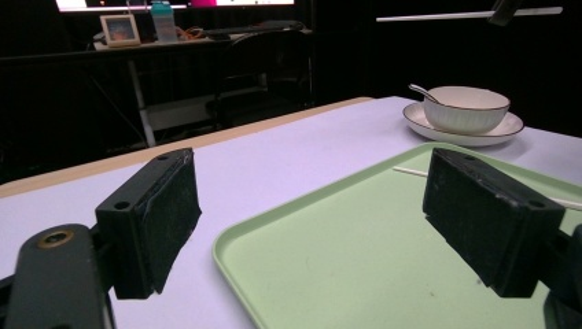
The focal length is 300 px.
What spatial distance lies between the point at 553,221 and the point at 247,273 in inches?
8.74

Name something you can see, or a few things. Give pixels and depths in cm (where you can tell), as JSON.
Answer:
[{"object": "pale lilac mat", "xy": [287, 155], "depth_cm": 45.6}, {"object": "plate", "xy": [504, 129], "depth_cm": 46.9}, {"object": "white spoon", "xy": [424, 91]}, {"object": "cream bowl", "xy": [467, 107]}, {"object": "green tray", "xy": [357, 252], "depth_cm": 26.9}]

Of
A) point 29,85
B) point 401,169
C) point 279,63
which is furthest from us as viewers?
point 29,85

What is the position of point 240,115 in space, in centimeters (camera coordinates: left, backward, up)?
(22.0, -130.6, 21.5)

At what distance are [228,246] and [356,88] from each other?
4.270 ft

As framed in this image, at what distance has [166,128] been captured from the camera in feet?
5.503

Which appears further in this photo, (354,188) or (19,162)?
(19,162)

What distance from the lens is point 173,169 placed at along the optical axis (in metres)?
0.087

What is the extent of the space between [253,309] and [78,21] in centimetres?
200.4

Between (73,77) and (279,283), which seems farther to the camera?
(73,77)

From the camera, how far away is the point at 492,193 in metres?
0.077

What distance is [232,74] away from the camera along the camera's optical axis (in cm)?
115.4

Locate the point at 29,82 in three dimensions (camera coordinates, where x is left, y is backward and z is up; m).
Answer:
(1.183, -1.336, 0.371)

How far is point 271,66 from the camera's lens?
1.203 meters

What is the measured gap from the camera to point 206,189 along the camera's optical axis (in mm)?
375

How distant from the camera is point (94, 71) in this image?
1.638 metres

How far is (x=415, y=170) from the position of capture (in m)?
0.399

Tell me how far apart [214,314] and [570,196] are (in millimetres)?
398
